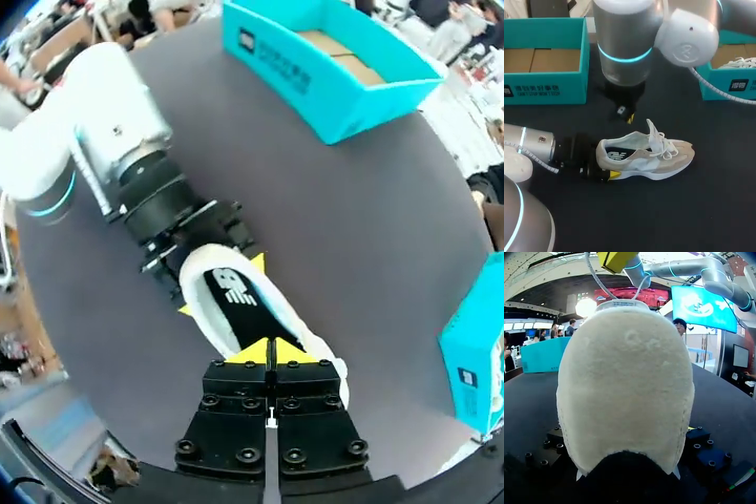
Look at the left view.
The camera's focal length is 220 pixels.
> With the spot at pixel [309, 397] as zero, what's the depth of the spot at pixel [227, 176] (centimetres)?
24.0 cm
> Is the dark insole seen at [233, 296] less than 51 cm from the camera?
yes
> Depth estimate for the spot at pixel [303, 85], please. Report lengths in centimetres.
26.1 cm
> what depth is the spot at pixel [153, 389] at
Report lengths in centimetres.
27.6 cm
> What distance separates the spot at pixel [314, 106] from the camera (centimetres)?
27.8 cm
